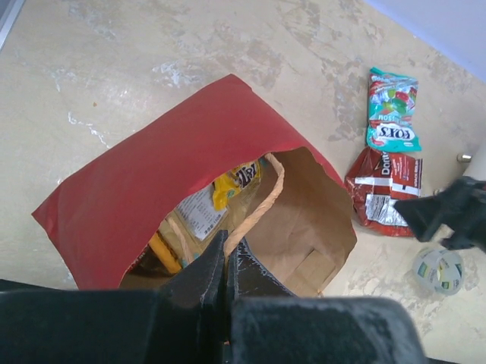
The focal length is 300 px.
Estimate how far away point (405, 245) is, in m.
0.630
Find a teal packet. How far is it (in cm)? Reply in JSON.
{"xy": [391, 110], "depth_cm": 59.7}
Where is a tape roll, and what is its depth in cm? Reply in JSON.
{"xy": [440, 268], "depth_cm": 61.1}
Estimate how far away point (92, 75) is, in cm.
43.2
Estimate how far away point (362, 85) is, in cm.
62.0
